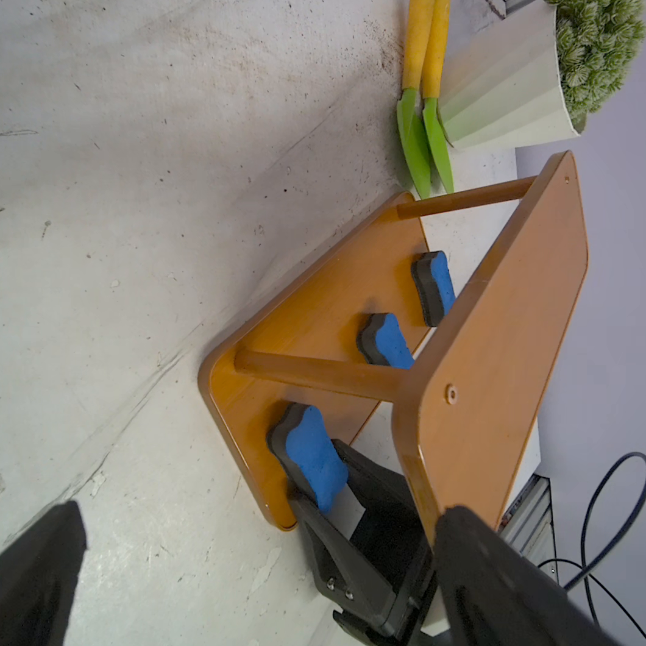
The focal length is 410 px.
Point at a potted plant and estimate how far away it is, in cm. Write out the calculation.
Pixel: (537, 71)
Edge pixels: (510, 15), (587, 113)
Size in pixels = sqrt((587 - 510)^2 + (113 - 15)^2) = 125 px
Physical size ≈ 12.0 cm
Distance = focal length * physical size / size in pixels = 410 * 12.0 / 125 = 39.4 cm
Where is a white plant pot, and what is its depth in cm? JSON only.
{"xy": [500, 107], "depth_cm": 42.8}
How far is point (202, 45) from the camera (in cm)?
26.7
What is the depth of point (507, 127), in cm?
43.9
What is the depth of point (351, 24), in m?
0.377
